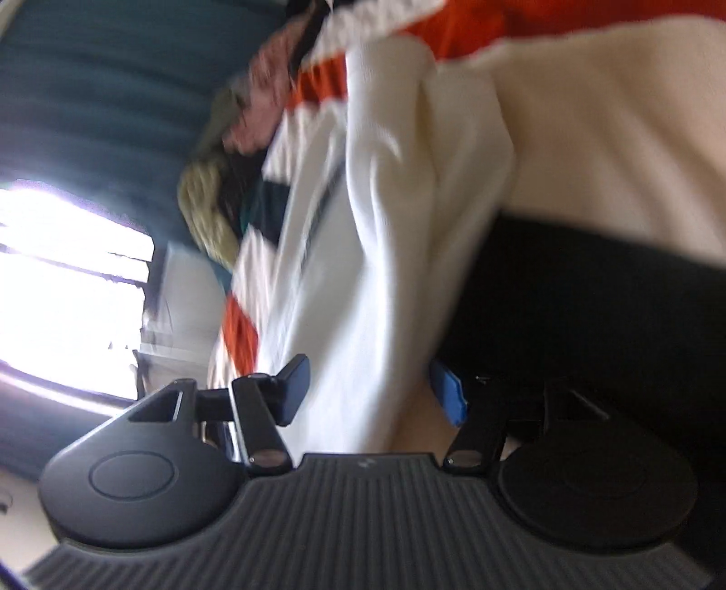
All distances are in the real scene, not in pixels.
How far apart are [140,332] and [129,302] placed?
321 millimetres

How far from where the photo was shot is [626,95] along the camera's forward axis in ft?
0.325

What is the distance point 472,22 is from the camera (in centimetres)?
19.1

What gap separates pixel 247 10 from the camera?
4.292 ft

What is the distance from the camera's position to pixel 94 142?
113.5 centimetres

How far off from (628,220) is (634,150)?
0.106 feet

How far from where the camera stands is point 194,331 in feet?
5.283

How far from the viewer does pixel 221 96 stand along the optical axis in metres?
1.239

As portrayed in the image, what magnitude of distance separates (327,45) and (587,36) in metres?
0.459

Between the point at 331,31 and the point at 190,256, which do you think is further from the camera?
the point at 190,256

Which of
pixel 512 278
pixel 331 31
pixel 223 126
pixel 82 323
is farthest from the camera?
pixel 82 323

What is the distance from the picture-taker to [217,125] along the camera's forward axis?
1.230 metres

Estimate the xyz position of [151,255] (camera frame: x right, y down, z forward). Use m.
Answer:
(-1.201, -0.155, 1.583)

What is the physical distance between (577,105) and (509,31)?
0.291ft

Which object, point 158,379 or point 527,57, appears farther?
point 158,379

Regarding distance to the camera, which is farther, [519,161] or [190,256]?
[190,256]

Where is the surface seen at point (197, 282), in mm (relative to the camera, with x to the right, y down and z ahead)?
(-894, -7, 1598)

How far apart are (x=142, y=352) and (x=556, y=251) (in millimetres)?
1664

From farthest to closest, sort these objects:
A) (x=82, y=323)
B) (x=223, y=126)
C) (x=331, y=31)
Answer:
(x=82, y=323), (x=223, y=126), (x=331, y=31)

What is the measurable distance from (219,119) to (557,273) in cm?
148.1

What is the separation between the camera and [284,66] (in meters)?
1.015

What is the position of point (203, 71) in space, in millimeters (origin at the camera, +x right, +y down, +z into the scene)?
(-842, -1073, 1317)

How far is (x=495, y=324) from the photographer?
13.9 centimetres
